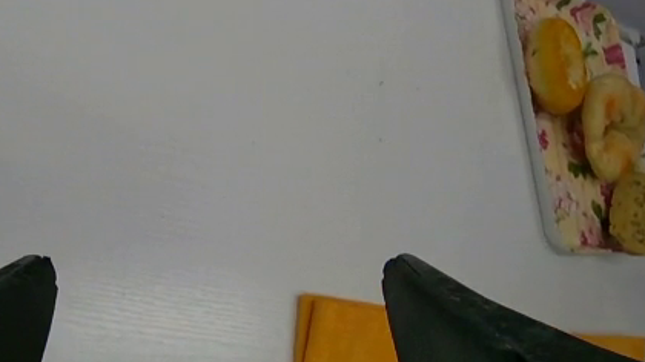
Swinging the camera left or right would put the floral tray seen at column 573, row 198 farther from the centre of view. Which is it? left
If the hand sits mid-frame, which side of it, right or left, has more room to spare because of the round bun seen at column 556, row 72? left
